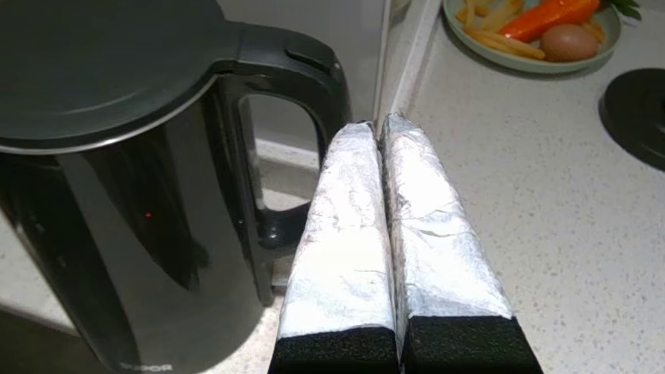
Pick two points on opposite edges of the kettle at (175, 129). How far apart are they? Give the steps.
Real size ≈ 15.9 cm
Edges: (22, 232), (313, 38)
Size in pixels = sqrt((313 - 22)^2 + (232 - 38)^2) = 350 px
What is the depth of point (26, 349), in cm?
46.5
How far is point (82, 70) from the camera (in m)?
0.23
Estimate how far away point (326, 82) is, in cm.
24.9
